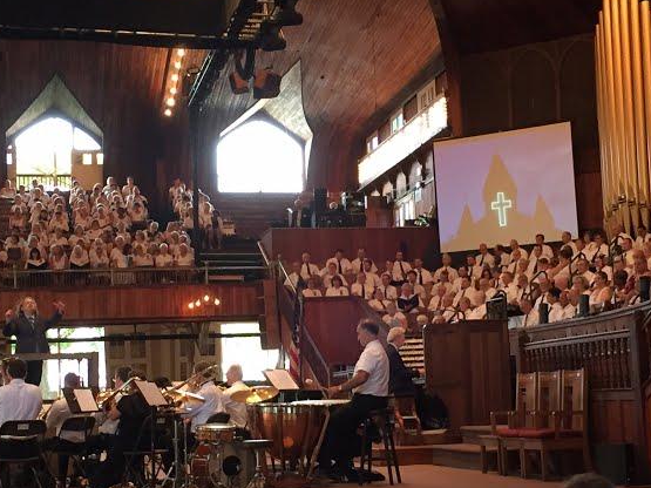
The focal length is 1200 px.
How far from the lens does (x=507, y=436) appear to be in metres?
10.4

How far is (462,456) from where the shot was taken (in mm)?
11896

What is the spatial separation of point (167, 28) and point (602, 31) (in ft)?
23.3

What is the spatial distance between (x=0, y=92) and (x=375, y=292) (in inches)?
525

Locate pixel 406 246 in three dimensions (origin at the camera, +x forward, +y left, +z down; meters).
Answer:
(22.54, -1.52, 0.06)

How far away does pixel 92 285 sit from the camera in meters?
20.9

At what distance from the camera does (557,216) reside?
2033 cm

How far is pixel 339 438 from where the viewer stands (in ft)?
34.2

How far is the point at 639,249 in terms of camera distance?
14884 mm

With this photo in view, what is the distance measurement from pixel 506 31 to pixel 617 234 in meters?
5.64

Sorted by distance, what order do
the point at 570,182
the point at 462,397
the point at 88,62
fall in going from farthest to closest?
the point at 88,62, the point at 570,182, the point at 462,397

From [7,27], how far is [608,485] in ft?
39.0

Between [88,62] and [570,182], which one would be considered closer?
[570,182]

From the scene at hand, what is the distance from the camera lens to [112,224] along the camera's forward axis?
23.9m

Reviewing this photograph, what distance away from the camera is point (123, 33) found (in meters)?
14.9

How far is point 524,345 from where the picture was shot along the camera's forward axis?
12.5 meters

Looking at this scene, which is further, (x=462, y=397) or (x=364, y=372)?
(x=462, y=397)

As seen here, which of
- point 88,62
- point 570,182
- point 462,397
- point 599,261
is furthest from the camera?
point 88,62

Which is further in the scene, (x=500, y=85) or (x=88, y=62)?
(x=88, y=62)

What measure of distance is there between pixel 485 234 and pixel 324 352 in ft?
13.7

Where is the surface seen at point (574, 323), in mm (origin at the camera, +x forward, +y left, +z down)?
(11093, -2298, 732)

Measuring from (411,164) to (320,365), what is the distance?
9.35 metres

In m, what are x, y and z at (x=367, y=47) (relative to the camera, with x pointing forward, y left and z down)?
(25.47, -0.90, -4.17)
